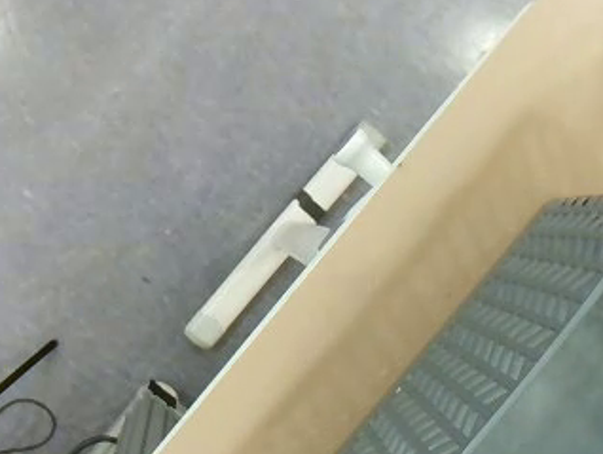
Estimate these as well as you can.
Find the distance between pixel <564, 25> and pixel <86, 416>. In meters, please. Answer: Somewhere around 1.123m.
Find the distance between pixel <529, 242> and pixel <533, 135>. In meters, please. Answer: Somewhere around 0.070m.
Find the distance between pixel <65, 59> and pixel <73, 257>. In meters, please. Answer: Somewhere around 0.364m.
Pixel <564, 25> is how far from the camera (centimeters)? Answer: It's about 40.9cm away.
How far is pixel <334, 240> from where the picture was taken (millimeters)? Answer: It's roughly 396mm from the lens.
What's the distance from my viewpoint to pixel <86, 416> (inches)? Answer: That's 48.6in.
